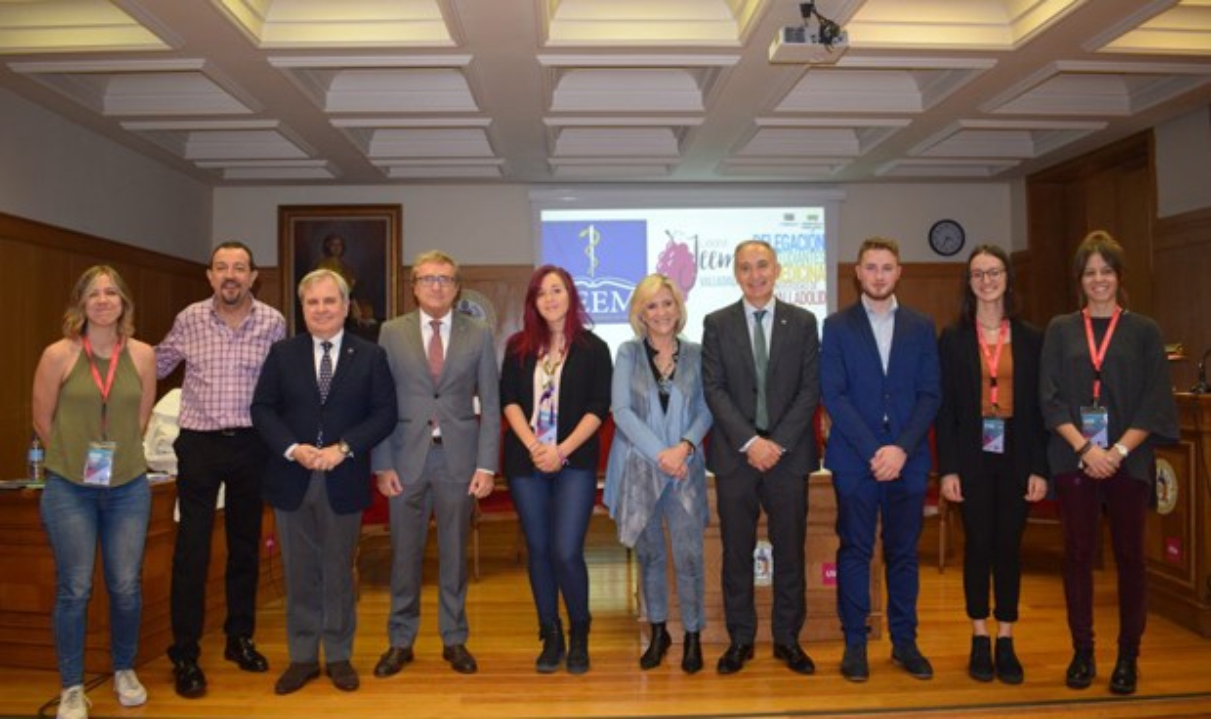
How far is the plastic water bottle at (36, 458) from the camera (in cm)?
362.7
